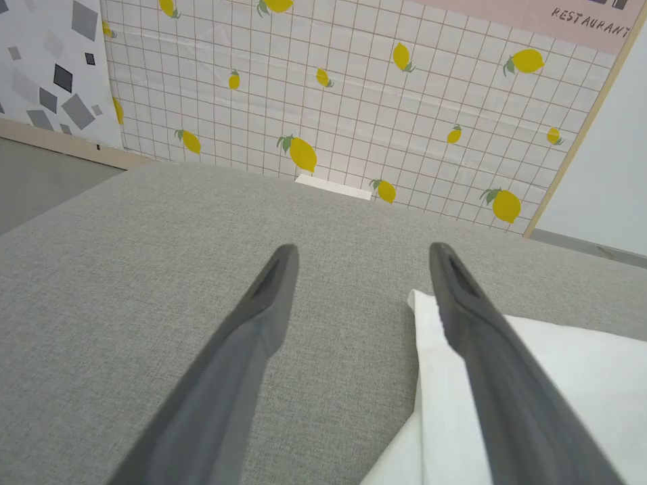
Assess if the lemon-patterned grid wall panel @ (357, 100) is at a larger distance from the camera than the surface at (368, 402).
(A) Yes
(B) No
(A)
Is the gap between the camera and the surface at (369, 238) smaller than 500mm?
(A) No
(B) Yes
(B)
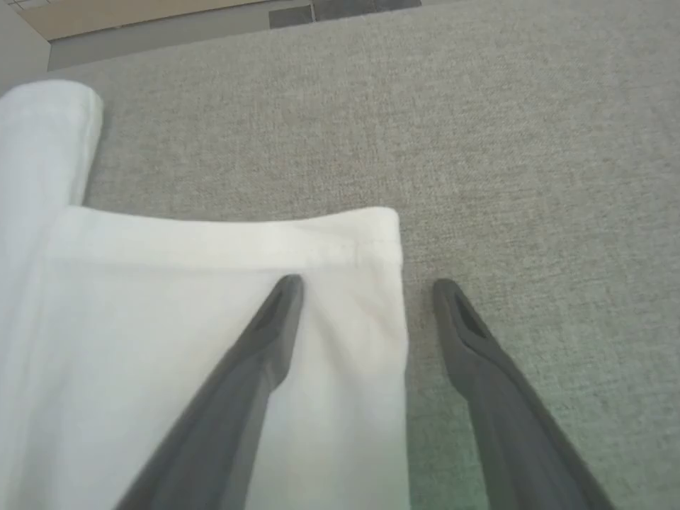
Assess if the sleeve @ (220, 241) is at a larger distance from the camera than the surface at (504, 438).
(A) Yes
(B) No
(A)
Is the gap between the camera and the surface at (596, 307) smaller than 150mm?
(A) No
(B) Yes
(B)
